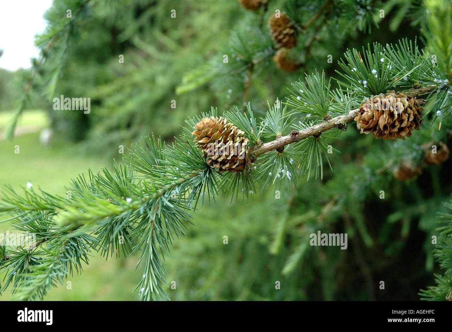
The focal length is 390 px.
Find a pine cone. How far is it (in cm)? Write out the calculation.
Location: (389, 116)
Opposite edges: (355, 119), (420, 113)
Size in pixels = sqrt((420 - 355)^2 + (119 - 113)^2) = 65 px
Real size: about 3.1 cm
Depth = focal length * real size / size in pixels = 390 * 3.1 / 65 = 18.6 cm
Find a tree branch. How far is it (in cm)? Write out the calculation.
Location: (319, 128)
Opposite edges: (246, 156), (436, 86)
Size in pixels = sqrt((436 - 246)^2 + (156 - 86)^2) = 202 px
Real size: about 9.9 cm
Depth = focal length * real size / size in pixels = 390 * 9.9 / 202 = 19.1 cm
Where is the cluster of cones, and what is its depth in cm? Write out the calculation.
Location: (283, 40)
Opposite edges: (279, 13), (288, 71)
Size in pixels = sqrt((288 - 279)^2 + (71 - 13)^2) = 59 px
Real size: about 4.0 cm
Depth = focal length * real size / size in pixels = 390 * 4.0 / 59 = 26.4 cm
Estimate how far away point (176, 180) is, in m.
0.19
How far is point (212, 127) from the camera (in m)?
0.19
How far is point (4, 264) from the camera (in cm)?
18.6
